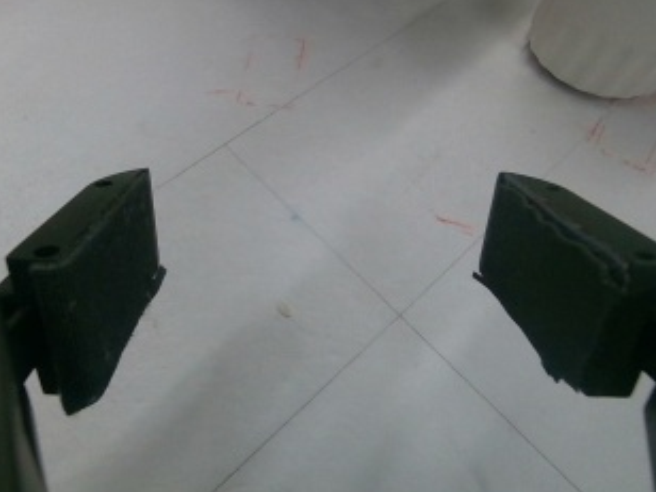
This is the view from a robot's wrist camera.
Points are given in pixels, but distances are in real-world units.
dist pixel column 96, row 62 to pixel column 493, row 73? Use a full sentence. Pixel column 96, row 62 and pixel column 493, row 73 are 17.4 centimetres apart.
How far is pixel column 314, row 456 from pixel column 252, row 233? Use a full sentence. The segment joining pixel column 314, row 456 and pixel column 252, row 233 has a length of 7.4 centimetres.
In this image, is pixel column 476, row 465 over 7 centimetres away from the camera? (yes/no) yes
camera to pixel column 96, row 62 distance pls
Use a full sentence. The camera sees pixel column 96, row 62 at a depth of 19.1 centimetres.
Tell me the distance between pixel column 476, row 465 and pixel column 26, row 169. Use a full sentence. From pixel column 476, row 465 to pixel column 26, row 169 it is 18.1 centimetres.
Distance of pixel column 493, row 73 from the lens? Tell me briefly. Pixel column 493, row 73 is at a depth of 20.9 centimetres.
